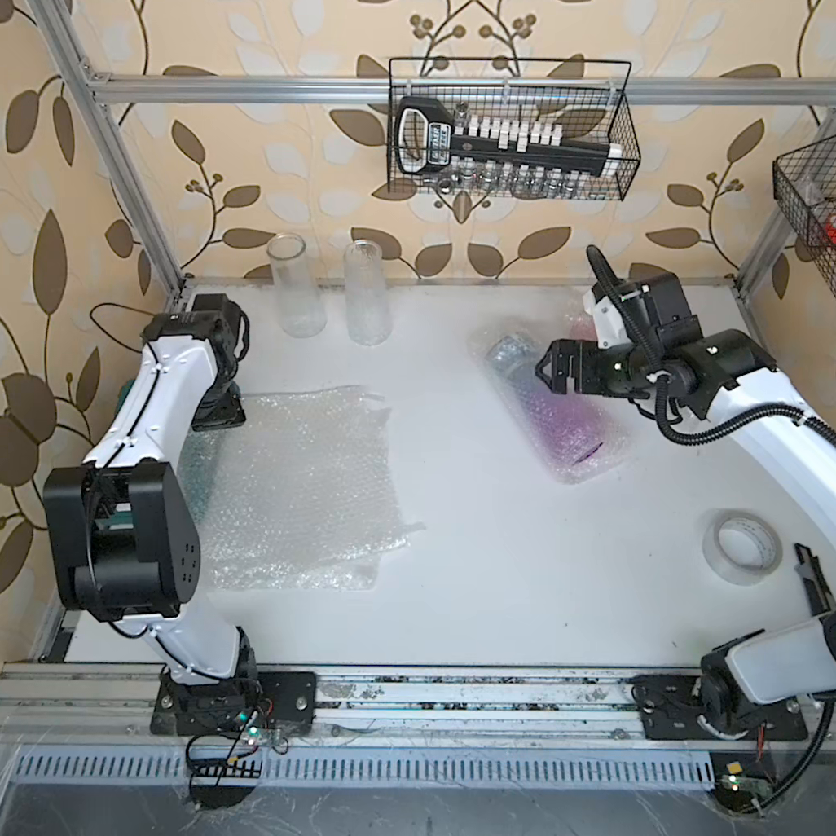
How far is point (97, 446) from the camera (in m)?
0.492
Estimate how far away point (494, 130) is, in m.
0.838
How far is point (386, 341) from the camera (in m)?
1.144
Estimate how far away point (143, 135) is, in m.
1.020
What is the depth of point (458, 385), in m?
1.062
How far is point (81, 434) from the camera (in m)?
0.966
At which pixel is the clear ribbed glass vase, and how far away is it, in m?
(370, 319), 1.149 m
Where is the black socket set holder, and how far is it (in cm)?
(429, 134), 85.4 cm
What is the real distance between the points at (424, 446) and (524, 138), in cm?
49.8
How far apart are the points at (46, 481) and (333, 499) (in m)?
0.470
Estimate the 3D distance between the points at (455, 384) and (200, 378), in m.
0.549
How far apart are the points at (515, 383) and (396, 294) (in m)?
0.366
